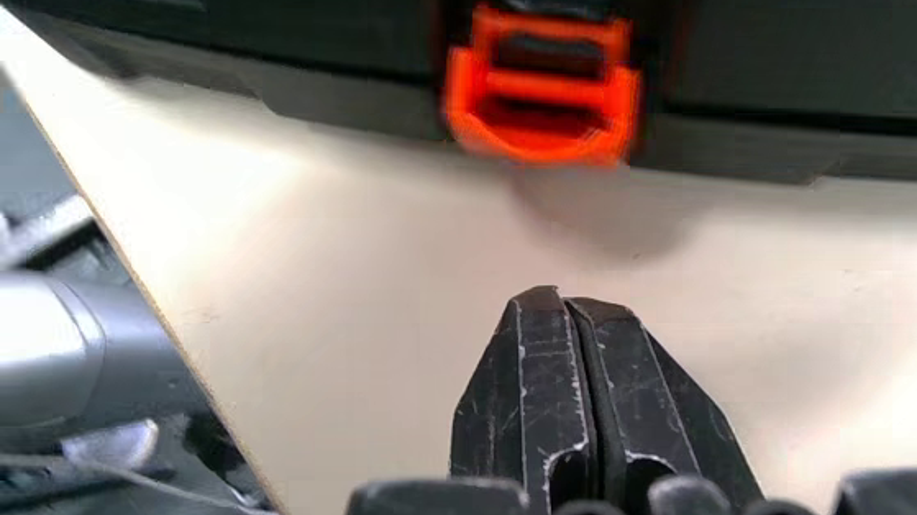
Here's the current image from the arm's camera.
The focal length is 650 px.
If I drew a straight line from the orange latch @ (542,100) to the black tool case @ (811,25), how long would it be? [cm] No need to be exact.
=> 4 centimetres
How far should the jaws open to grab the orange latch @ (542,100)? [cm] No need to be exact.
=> 3 centimetres
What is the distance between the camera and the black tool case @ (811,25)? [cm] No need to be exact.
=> 9 centimetres
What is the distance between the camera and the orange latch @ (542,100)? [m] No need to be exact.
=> 0.11 metres
